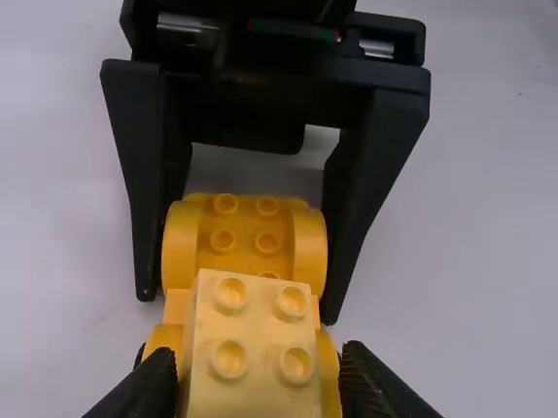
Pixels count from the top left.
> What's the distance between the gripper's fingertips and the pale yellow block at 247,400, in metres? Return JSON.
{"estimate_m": 0.010}
